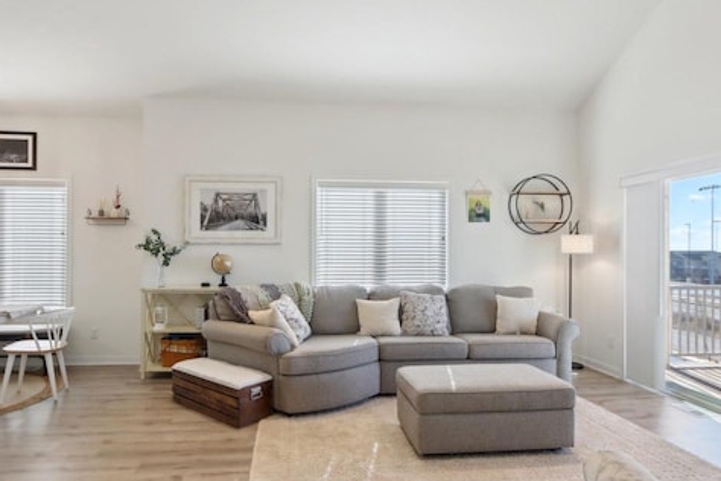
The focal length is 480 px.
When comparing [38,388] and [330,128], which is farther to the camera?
[330,128]

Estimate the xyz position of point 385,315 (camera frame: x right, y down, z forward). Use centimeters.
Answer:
(23, 72, 454)

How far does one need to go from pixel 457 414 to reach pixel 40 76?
4.94 m

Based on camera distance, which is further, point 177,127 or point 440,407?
point 177,127

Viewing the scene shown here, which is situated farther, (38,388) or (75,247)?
(75,247)

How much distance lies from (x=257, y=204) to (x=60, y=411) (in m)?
2.65

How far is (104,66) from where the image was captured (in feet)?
15.0

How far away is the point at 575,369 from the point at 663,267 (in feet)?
4.56

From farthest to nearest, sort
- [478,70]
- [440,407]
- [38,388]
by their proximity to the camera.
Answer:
[478,70] > [38,388] > [440,407]

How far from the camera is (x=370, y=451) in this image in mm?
3037

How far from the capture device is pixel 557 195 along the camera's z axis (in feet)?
18.6

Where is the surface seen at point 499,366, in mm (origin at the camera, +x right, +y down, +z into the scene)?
(1014, 922, 3513)

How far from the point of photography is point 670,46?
171 inches

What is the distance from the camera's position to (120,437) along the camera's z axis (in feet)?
10.5

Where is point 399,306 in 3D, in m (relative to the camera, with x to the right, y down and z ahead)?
(0.37, 0.65, 4.68)

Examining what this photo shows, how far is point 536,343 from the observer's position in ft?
14.2

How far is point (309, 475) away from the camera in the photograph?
269cm

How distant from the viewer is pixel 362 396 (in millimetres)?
4003

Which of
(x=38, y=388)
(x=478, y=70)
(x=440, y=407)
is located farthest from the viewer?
(x=478, y=70)

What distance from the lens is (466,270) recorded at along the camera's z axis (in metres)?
5.53

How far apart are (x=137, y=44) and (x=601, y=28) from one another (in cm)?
435

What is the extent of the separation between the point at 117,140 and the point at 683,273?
5.99m

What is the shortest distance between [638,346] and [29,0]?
6208 millimetres
